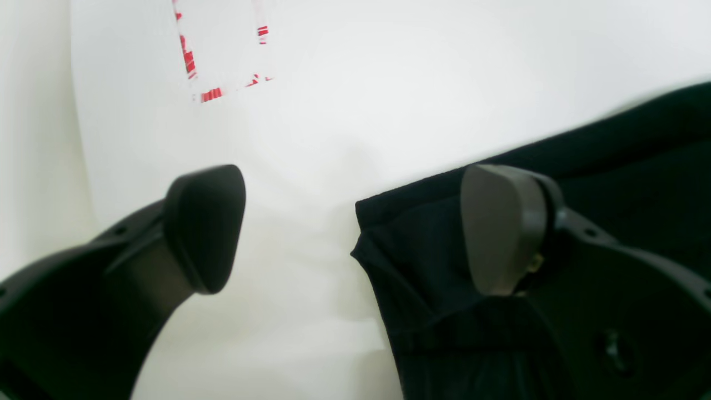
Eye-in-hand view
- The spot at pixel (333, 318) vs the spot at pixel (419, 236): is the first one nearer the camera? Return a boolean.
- false
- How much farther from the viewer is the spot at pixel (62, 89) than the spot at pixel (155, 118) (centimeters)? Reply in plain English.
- By about 5.1 cm.
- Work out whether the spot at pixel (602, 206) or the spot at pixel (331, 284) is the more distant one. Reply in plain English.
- The spot at pixel (331, 284) is the more distant one.
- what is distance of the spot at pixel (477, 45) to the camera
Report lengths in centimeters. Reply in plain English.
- 19.2 cm.
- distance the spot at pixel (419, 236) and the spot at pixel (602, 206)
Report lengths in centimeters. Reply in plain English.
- Around 10.9 cm.
